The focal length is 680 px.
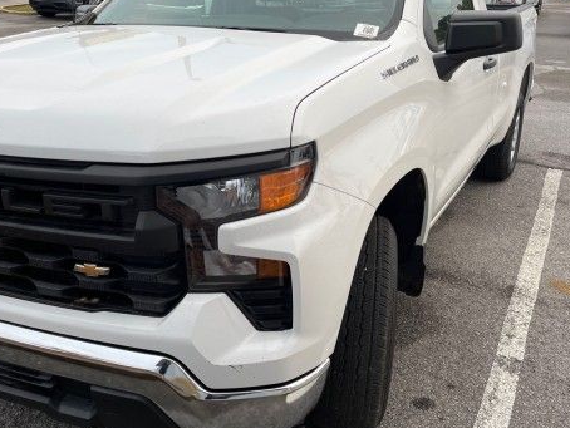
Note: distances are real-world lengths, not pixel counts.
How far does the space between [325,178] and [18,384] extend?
3.65 feet

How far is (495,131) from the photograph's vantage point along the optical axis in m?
4.37

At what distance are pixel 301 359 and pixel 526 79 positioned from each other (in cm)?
452

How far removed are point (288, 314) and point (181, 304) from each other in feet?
0.95

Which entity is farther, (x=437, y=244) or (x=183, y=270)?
(x=437, y=244)

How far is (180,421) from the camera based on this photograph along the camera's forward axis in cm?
186

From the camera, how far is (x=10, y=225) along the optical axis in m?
1.83

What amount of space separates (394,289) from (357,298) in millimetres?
175

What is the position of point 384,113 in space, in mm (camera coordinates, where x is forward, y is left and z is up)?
(2321, -343, 346)

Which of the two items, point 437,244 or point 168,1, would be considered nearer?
point 168,1

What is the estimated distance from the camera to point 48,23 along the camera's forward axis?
54.1 ft

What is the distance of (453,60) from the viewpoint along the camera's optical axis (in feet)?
9.41

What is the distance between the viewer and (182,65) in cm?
218

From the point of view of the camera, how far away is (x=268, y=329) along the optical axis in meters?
1.84

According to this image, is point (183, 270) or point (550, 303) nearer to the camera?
point (183, 270)

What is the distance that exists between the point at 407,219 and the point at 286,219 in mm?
1128

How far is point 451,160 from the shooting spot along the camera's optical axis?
3193 mm

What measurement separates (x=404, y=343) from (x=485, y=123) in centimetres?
147

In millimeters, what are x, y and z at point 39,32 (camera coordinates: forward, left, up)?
(3180, 1180, 874)

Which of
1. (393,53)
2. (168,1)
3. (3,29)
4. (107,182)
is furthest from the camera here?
(3,29)

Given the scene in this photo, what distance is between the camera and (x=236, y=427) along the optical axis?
1.90m

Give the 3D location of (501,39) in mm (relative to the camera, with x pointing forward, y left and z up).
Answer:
(2686, -861, 694)

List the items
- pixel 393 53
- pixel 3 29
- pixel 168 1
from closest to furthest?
1. pixel 393 53
2. pixel 168 1
3. pixel 3 29
